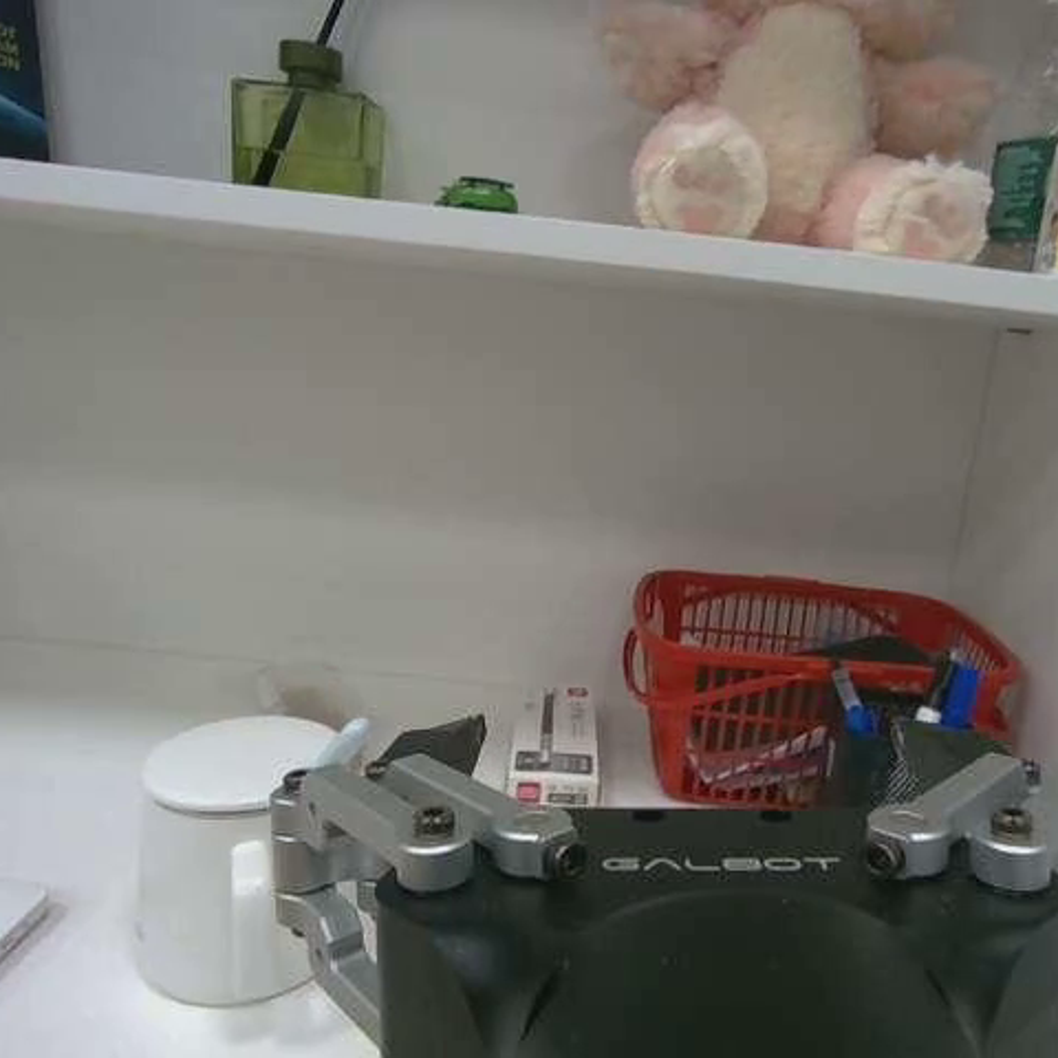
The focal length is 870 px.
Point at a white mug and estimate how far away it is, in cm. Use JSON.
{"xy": [210, 942], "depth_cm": 35.5}
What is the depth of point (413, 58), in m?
0.611
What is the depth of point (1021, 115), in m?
0.508
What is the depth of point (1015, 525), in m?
0.599
